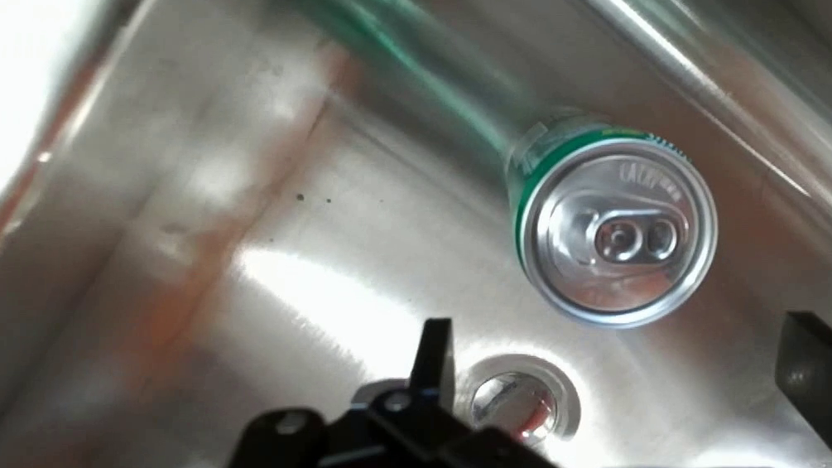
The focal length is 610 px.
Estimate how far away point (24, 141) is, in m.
0.138
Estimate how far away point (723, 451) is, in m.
0.275
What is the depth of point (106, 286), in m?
0.227
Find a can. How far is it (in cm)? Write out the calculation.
Position in the image: (608, 192)
Edges: (578, 318), (634, 129)
Size in pixels = sqrt((634 - 578)^2 + (318 - 129)^2) = 197 px
Physical size ≈ 5.3 cm
Distance = focal length * physical size / size in pixels = 610 * 5.3 / 197 = 16.4 cm
